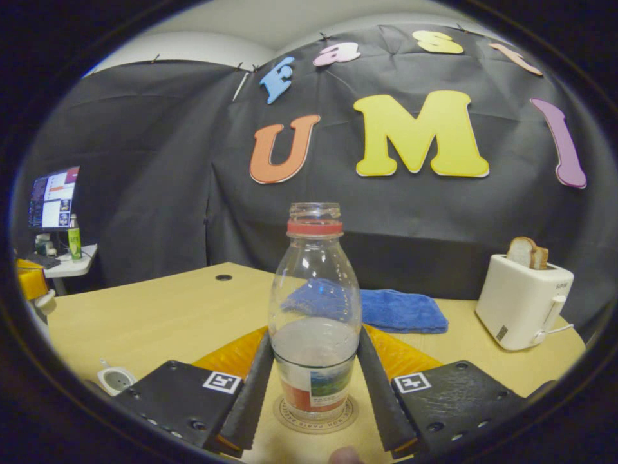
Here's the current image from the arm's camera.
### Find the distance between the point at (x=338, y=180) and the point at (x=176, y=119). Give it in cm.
86.8 centimeters

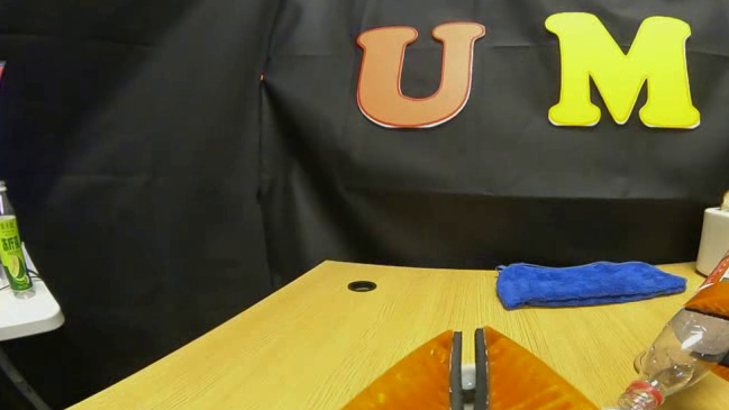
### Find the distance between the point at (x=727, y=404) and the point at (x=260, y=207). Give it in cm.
87.9 centimeters

